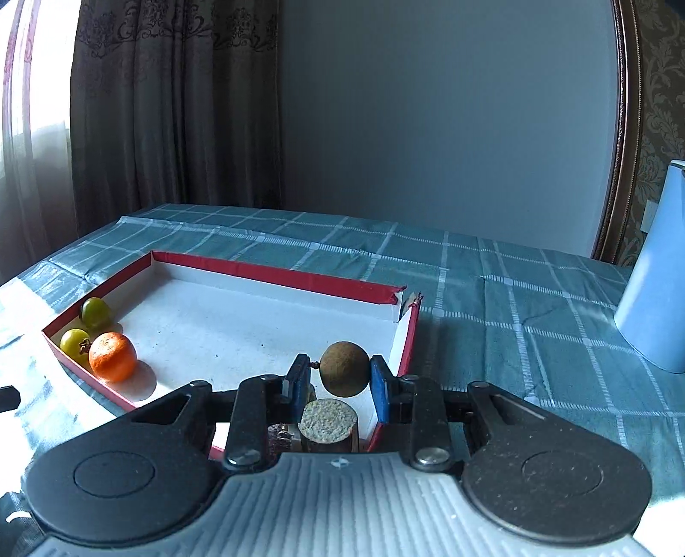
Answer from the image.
1. Which sits further from the lens, the brown round fruit at (344,368) or the point at (174,40)?
The point at (174,40).
2. The point at (281,381) vs the point at (126,391): is the first one nearer the camera?
Yes.
3. Calculate the distance from the brown round fruit at (344,368) to the point at (506,294).
About 0.293 m.
4. What is the depth value of the point at (262,420)?
About 0.071 m.
5. distance camera the point at (486,134)
About 0.822 m.
6. How far from the camera would you say the point at (506,294) is?
About 0.344 m.
7. i need the depth for the point at (532,83)
About 0.665 m.
